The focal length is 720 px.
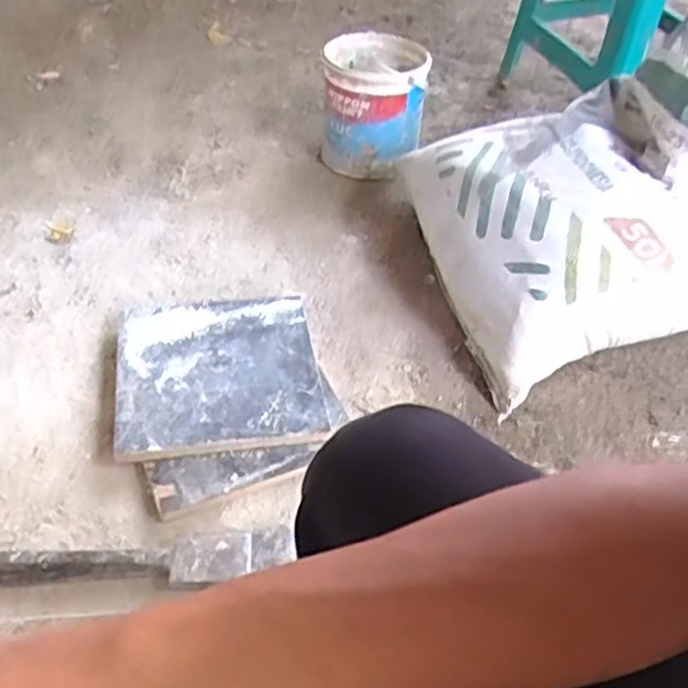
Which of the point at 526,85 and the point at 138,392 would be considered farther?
the point at 526,85

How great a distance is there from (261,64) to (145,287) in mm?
668

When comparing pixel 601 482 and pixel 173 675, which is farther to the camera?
pixel 601 482

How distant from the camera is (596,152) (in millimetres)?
901

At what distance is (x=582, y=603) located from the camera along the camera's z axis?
0.270m

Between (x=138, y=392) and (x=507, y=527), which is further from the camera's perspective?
(x=138, y=392)

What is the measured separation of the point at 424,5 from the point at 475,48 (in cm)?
15.4

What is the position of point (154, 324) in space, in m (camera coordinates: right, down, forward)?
(-0.246, -0.026, 0.930)

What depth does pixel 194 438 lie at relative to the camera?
804mm

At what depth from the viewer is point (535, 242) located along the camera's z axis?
0.856 meters

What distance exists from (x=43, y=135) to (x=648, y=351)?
1.057 meters

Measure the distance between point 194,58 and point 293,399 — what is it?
0.909 m

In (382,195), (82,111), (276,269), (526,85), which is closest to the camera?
(276,269)

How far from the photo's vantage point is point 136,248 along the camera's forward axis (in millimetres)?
1068

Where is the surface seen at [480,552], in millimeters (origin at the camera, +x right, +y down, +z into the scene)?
(53, 80, 277)

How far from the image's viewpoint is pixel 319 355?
95.8 centimetres

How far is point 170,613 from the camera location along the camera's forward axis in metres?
0.262

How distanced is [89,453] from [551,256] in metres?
0.587

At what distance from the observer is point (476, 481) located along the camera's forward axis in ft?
1.242

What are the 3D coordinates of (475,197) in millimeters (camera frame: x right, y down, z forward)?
(164, -184, 898)

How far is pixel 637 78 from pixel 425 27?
75.8 centimetres

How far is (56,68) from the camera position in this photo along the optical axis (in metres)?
1.439

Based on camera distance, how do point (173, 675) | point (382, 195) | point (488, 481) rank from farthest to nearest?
1. point (382, 195)
2. point (488, 481)
3. point (173, 675)
